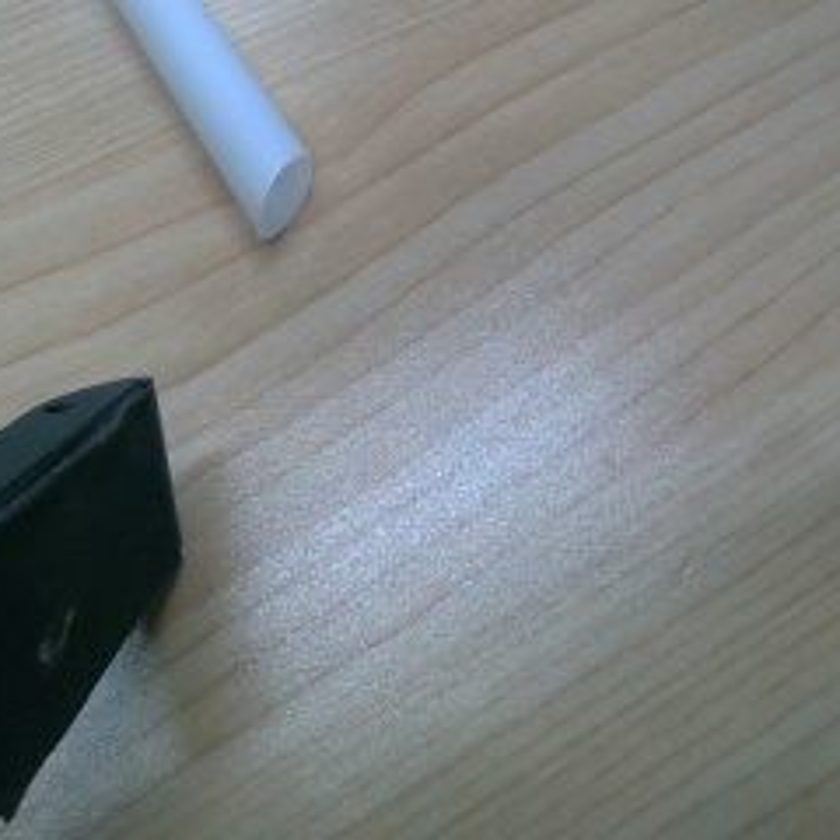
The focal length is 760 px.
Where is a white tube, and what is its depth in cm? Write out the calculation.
Pixel: (253, 145)
Edge pixels: (189, 123), (258, 81)
Span in the image = √((258 - 189)² + (123 - 81)²) = 81 px
Physical span ≈ 1.2 cm
Depth = focal length × physical span / span in the image = 760 × 1.2 / 81 = 11.3 cm
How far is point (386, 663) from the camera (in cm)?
9.2
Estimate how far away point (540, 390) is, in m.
0.106
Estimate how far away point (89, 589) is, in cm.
7.0
